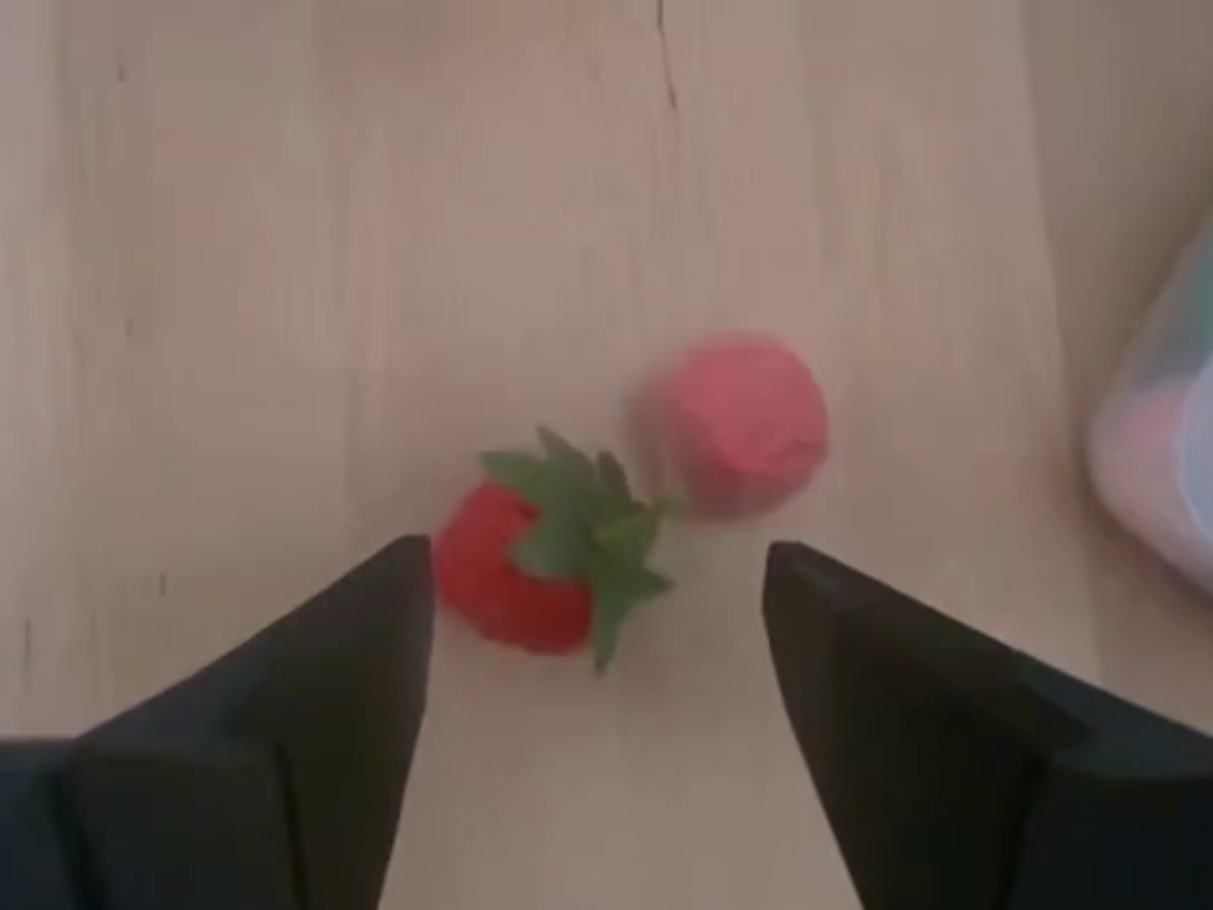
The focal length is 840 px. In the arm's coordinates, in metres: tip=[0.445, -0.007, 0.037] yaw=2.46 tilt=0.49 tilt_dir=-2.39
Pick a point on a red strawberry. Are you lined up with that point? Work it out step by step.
Red strawberry: pixel (529, 565)
Going straight down, the gripper lands at: (575, 594)
Gap right in the picture ≈ -0.008 m
Gap up in the picture ≈ 0.005 m
Picture right, in the arm's axes = (cos(yaw), sin(yaw)) = (cos(2.46), sin(2.46)) = (-0.777, 0.630)
Picture up, in the arm's axes = (-sin(yaw), cos(yaw)) = (-0.630, -0.777)
Move = gap right × picture right + gap up × picture up = -0.008 × (-0.777, 0.630) + 0.005 × (-0.630, -0.777) = (0.003, -0.009) m
Target = tip + move = (0.445, -0.007) + (0.003, -0.009) = (0.448, -0.016) m
Distance to move = √(0.003² + (-0.009)²) = 0.009 m
Lined up (within 0.02 m)? 0.009 < 0.02, so yes
